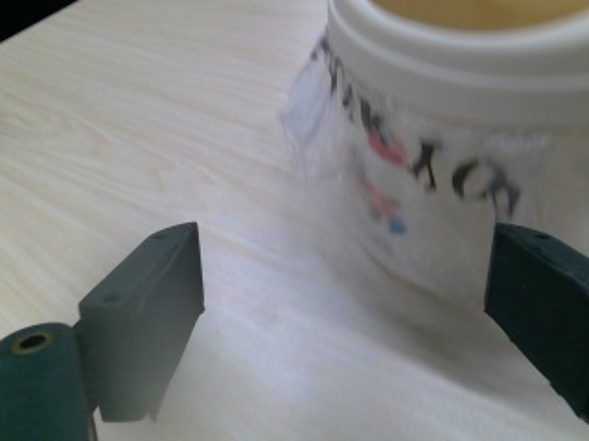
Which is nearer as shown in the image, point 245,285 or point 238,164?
point 245,285

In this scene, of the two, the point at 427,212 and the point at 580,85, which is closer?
the point at 580,85

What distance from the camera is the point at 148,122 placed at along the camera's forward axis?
0.35 m

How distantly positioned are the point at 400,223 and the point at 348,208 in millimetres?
87

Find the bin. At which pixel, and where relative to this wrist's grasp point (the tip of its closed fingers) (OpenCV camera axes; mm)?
(508, 129), offset (50, -33, 3)

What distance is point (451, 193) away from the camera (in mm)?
138

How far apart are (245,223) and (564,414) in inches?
7.72

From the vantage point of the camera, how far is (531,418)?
0.17 m

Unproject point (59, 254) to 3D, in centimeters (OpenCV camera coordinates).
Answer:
(-15.6, 2.3, 27.2)

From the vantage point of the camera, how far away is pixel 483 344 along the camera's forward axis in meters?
0.19

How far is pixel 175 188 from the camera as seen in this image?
0.29 metres

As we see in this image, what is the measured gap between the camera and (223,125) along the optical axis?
334 mm

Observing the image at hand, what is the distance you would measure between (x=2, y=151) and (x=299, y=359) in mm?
326

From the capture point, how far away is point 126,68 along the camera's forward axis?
41.7 centimetres

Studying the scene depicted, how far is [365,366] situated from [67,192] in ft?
0.84

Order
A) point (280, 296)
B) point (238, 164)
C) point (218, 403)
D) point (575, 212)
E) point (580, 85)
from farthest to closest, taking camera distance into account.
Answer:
point (238, 164) > point (280, 296) > point (218, 403) > point (575, 212) > point (580, 85)

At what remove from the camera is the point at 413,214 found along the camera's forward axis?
0.16 metres

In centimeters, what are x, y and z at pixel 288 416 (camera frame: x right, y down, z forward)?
(-0.3, 9.2, 18.8)
